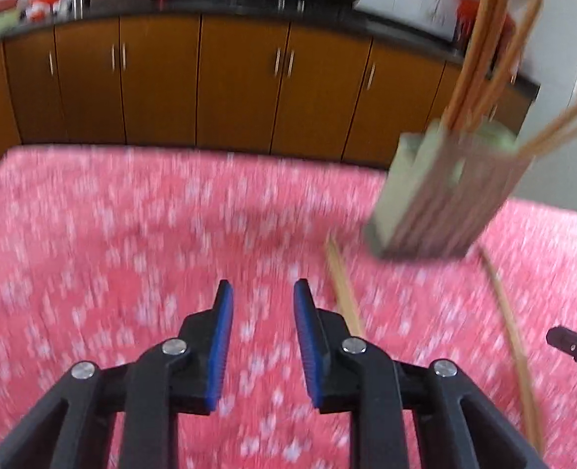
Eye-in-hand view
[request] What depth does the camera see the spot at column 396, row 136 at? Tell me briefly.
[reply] Around 1.44 m.
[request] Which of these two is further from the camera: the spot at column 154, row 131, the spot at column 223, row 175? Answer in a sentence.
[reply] I'd go with the spot at column 154, row 131.
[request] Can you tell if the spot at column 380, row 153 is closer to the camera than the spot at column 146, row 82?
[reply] no
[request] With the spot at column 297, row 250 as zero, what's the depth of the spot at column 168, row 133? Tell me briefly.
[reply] Just about 1.05 m.
